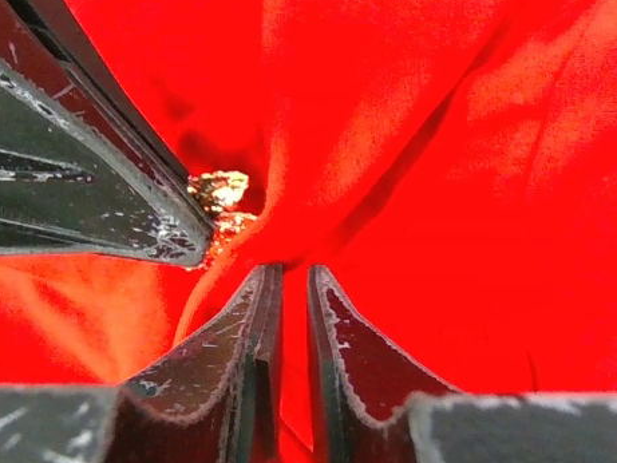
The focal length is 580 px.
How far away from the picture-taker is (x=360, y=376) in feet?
0.27

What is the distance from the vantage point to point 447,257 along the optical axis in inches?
6.14

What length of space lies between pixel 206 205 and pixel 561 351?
0.10 meters

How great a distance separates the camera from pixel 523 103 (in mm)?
152

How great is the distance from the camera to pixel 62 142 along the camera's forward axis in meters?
0.12

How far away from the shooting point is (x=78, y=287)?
0.19 metres

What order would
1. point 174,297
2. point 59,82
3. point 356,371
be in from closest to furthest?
1. point 356,371
2. point 59,82
3. point 174,297

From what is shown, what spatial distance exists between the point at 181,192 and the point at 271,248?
2.7 cm

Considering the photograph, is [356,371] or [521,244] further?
[521,244]

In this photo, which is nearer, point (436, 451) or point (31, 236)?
point (436, 451)

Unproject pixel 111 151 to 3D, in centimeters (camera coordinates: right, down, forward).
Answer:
(-4.1, -1.7, 12.1)

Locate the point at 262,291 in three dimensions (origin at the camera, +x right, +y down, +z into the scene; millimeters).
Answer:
(-10, 12, 123)

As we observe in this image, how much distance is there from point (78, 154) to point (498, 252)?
0.11 m

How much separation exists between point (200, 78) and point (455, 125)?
0.08 meters

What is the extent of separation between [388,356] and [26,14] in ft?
0.31

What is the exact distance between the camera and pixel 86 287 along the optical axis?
18.8 centimetres

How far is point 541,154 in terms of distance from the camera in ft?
0.50

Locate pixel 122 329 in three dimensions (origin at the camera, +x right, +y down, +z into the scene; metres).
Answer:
(-0.058, 0.031, 0.183)

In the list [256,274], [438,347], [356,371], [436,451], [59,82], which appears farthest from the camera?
[438,347]

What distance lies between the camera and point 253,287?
12.5 cm

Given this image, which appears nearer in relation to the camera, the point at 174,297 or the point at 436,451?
the point at 436,451

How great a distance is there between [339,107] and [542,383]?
0.286 ft

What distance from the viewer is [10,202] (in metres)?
0.13
